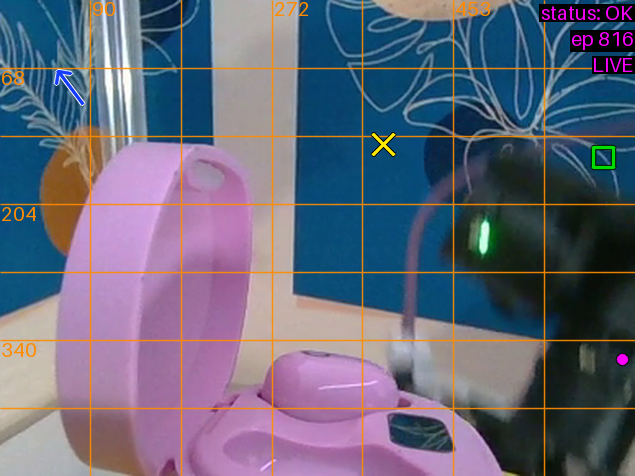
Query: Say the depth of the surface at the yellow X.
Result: 706mm
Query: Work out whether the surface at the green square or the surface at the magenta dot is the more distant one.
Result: The surface at the green square
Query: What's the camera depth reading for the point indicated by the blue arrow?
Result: 740mm
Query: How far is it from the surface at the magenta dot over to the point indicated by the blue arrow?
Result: 671mm
